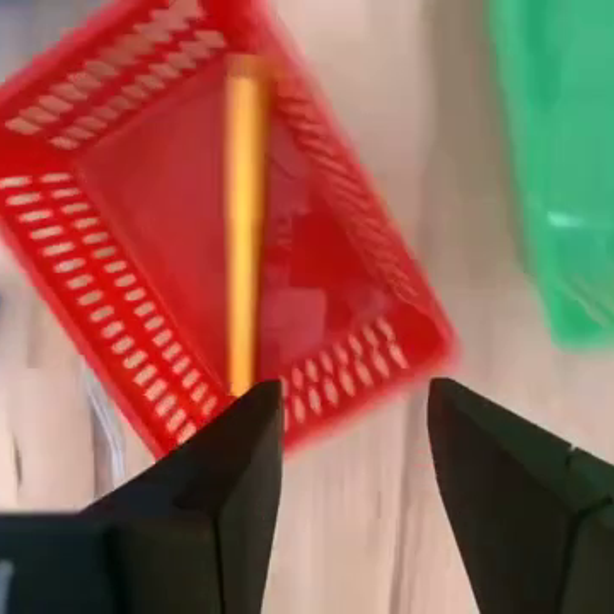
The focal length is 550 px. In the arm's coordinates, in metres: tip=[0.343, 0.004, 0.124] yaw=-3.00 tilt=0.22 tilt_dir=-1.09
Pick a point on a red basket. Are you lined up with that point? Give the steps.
Red basket: at (103, 190)
Going straight down, the gripper lands at: (357, 313)
Gap right in the picture ≈ -0.108 m
Gap up in the picture ≈ 0.053 m
Picture right, in the arm's axes = (cos(yaw), sin(yaw)) = (cos(-3.00), sin(-3.00)) = (-0.990, -0.141)
Picture up, in the arm's axes = (-sin(yaw), cos(yaw)) = (0.141, -0.990)
Move = gap right × picture right + gap up × picture up = -0.108 × (-0.990, -0.141) + 0.053 × (0.141, -0.990) = (0.114, -0.037) m
Target = tip + move = (0.343, 0.004) + (0.114, -0.037) = (0.457, -0.033) m
Distance to move = √(0.114² + (-0.037)²) = 0.120 m
Lined up (within 0.02 m)? 0.120 ≥ 0.02, so no
